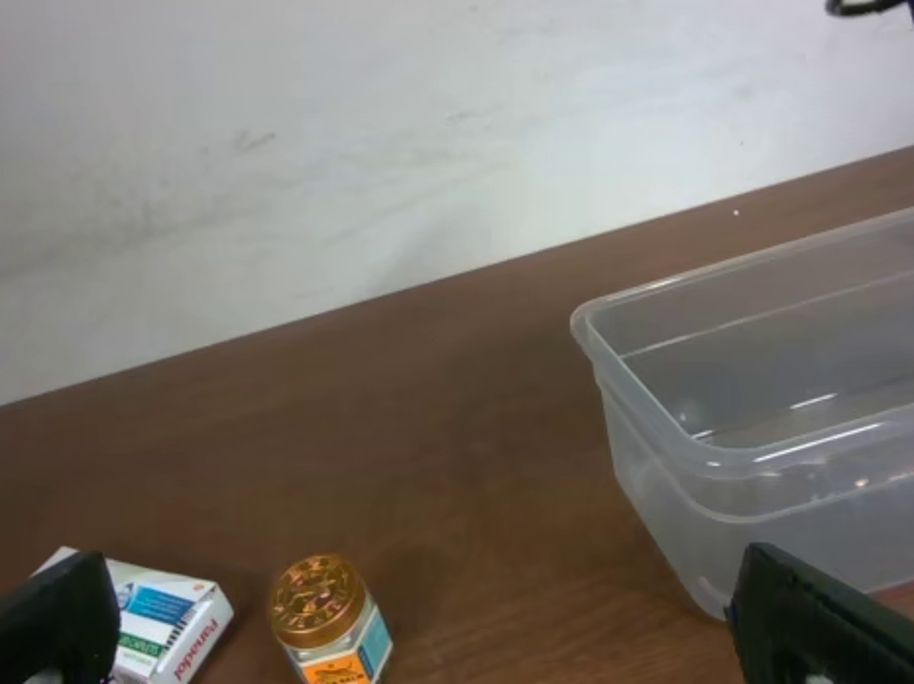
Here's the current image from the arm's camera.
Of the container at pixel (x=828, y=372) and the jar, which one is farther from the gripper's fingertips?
the container
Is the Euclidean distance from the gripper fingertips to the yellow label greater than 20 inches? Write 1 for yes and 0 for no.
0
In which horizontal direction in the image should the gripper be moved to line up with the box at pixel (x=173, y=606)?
left
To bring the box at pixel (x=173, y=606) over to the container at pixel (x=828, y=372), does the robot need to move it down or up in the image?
up
